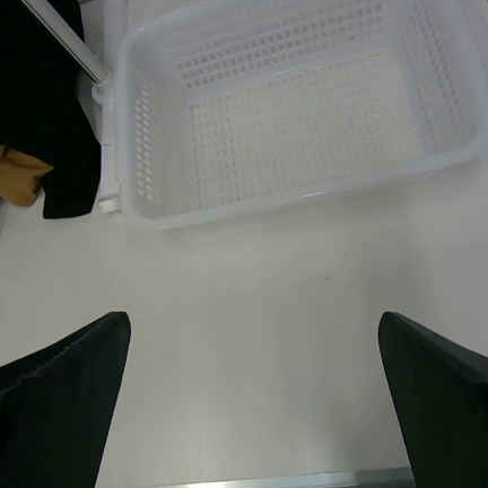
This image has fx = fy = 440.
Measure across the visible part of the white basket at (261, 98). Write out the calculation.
Real size ≈ 34.9 cm
Edges: (117, 129), (474, 51)
Apparent size = sqrt((474 - 117)^2 + (129 - 51)^2) = 365 px
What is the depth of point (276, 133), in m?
0.53
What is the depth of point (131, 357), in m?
0.49
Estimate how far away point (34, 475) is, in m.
0.09
